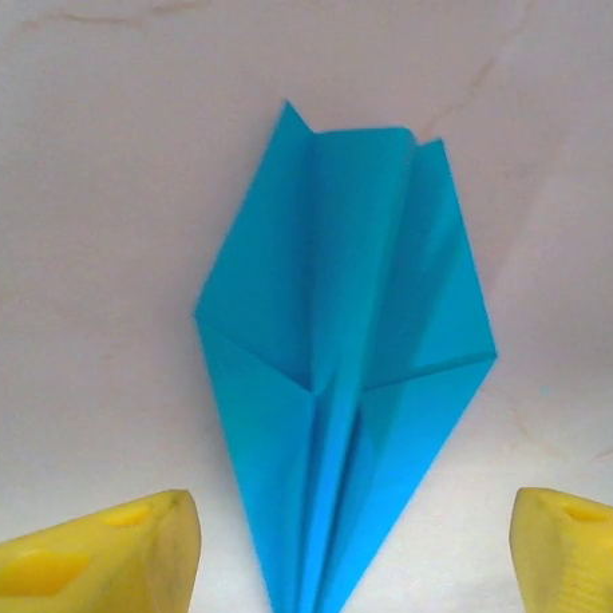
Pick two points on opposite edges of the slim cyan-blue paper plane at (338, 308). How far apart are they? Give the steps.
Real size ≈ 17.0 cm
Edge pixels: (288, 104), (393, 525)
Size in pixels = √((393 - 288)² + (525 - 104)²) = 434 px
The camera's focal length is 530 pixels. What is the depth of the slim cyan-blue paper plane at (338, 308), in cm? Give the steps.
Distance = focal length · real size / size in pixels = 530 · 17.0 / 434 = 20.8 cm
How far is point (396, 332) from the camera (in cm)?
21.5
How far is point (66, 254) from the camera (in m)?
0.20
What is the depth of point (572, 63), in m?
0.25
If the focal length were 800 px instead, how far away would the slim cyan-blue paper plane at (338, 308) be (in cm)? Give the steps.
Distance = focal length · real size / size in pixels = 800 · 17.0 / 434 = 31.3 cm
